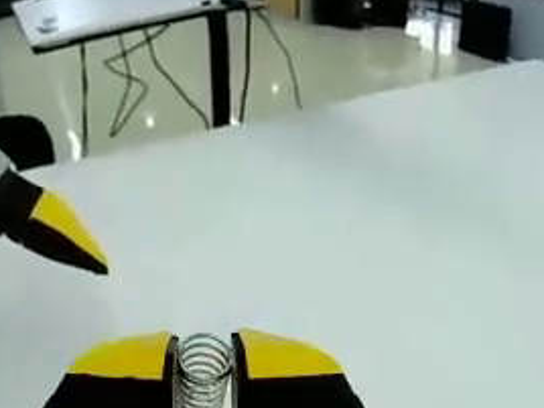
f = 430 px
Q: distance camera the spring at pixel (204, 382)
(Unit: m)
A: approximately 0.120 m
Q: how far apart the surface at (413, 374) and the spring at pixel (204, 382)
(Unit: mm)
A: approximately 161 mm
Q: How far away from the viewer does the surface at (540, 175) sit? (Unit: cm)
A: approximately 42.8 cm
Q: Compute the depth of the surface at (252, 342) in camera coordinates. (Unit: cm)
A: approximately 10.7 cm
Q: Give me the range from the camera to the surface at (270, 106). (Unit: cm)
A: approximately 273.8 cm
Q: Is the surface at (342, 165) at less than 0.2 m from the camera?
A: no
